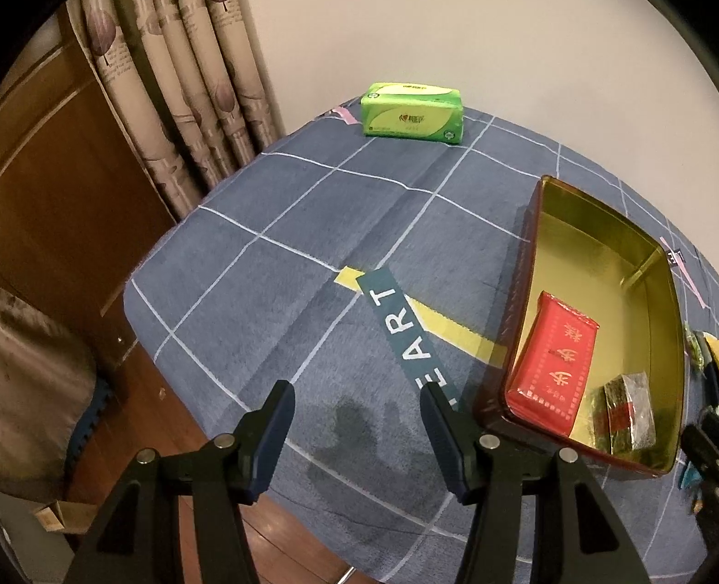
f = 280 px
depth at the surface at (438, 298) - 20.5 cm
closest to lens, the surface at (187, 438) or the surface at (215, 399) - the surface at (215, 399)
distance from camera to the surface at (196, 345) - 20.0 cm
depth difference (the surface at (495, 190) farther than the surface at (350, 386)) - 9.7 cm
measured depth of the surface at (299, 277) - 22.6 cm
